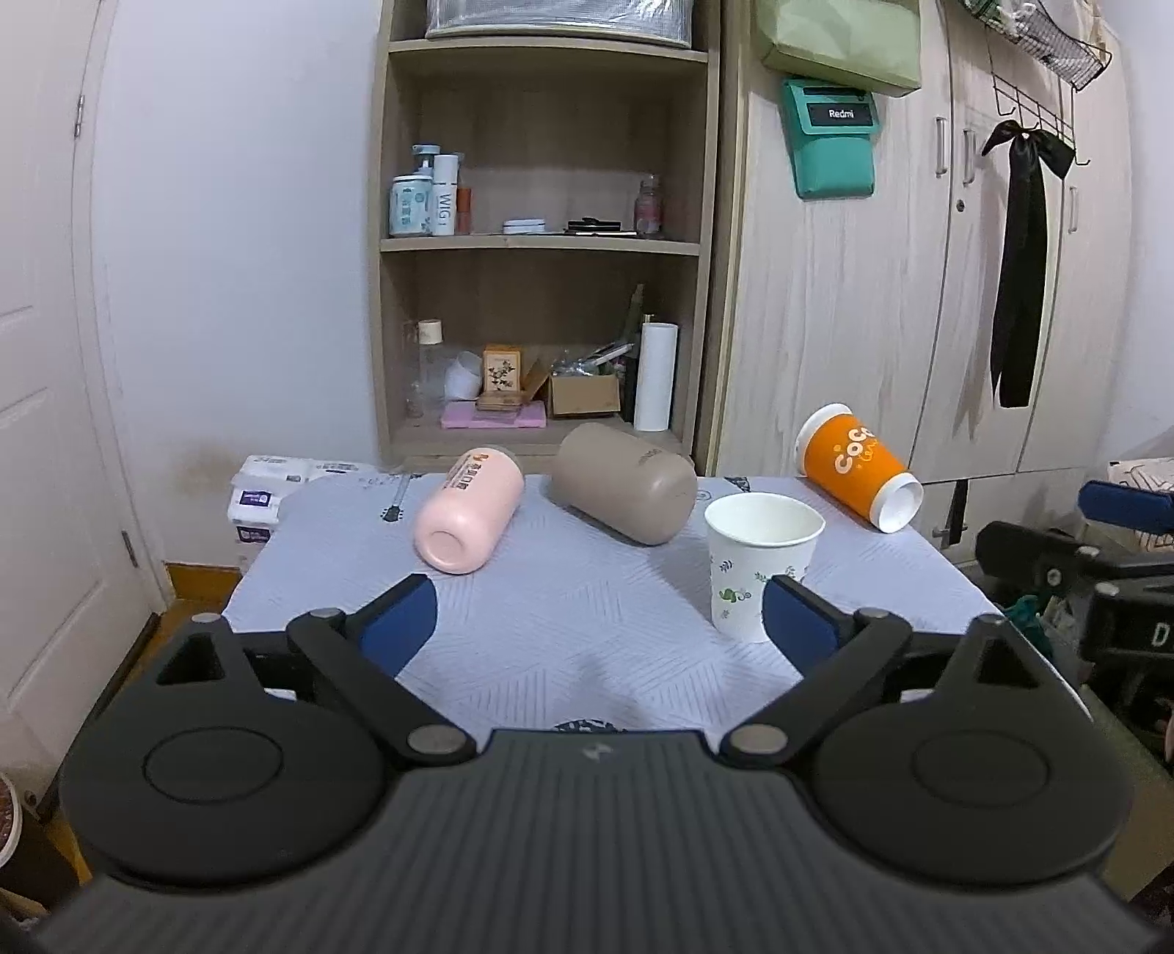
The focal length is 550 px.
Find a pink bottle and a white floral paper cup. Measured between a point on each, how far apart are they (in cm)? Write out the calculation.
Pink bottle: at (462, 521), depth ≈ 35.8 cm
White floral paper cup: at (772, 521), depth ≈ 34.4 cm
Gap across the image ≈ 20.5 cm
Depth gap = 35.8 - 34.4 = 1.4 cm
Straight-line distance = sqrt(gap across the image^2 + depth gap^2) = sqrt(20.5^2 + 1.4^2) = 20.5 cm
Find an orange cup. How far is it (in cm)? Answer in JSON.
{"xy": [841, 455], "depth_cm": 49.5}
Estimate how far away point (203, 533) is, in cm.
117.8
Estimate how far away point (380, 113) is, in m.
0.607
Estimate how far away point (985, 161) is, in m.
0.644
